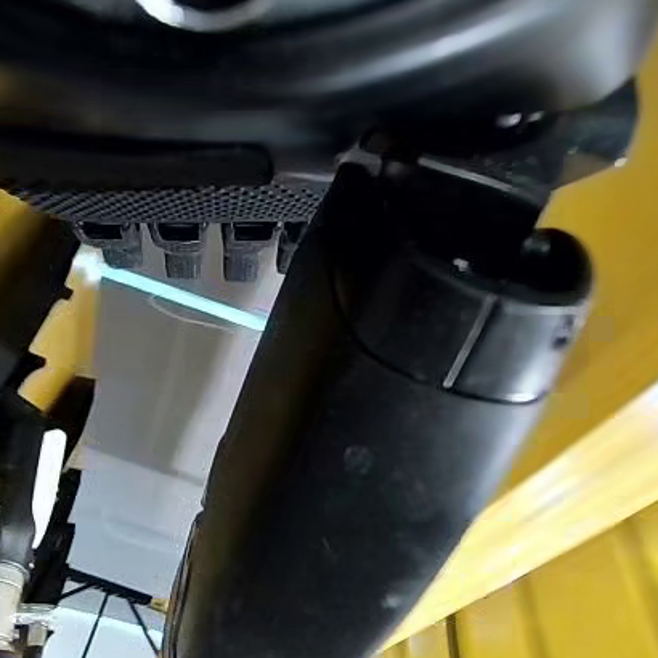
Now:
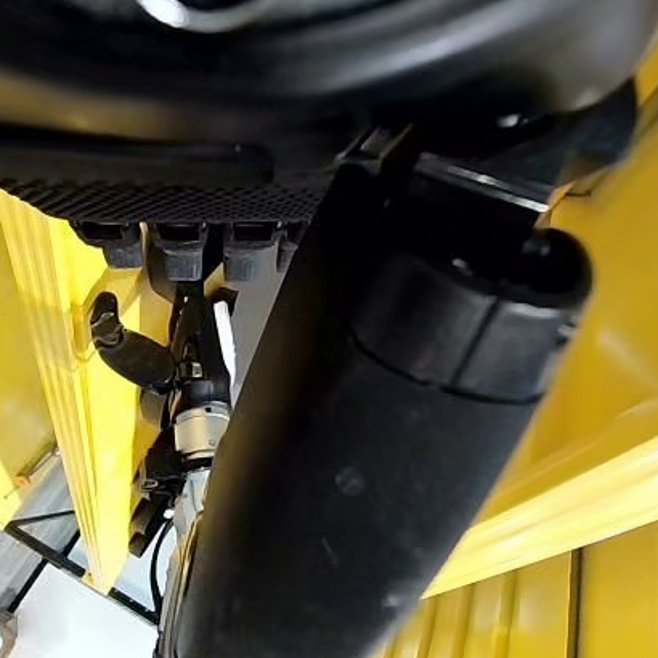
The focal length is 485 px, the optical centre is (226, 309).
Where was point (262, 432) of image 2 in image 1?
on the gripper
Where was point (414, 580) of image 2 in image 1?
on the gripper
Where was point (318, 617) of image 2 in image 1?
on the gripper
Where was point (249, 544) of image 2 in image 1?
on the gripper
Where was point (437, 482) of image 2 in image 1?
on the gripper
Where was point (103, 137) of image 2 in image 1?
on the gripper
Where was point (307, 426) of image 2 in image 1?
on the gripper
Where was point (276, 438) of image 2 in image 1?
on the gripper
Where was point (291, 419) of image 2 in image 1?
on the gripper
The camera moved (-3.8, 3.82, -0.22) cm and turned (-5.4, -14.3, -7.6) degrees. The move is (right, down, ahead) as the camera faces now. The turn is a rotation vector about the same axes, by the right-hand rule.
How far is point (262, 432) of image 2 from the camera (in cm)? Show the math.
In image 1: it moves with the camera, so can't triangulate
Depth by eye ≈ 7.2 cm
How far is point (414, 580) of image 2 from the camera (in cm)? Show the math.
In image 1: it moves with the camera, so can't triangulate
Depth by eye ≈ 7.2 cm
